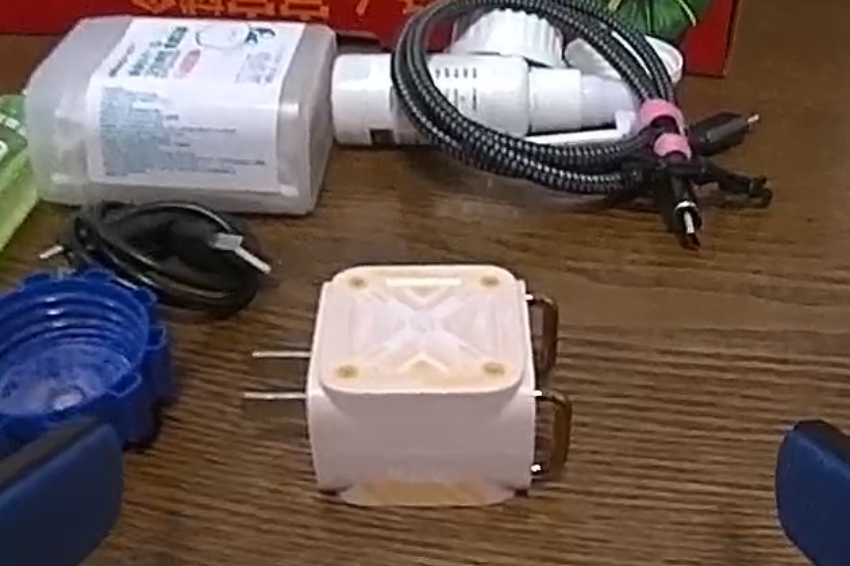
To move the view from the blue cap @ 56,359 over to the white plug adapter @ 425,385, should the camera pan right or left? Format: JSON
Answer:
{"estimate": "right"}
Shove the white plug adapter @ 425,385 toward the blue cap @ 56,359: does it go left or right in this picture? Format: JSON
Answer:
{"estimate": "left"}
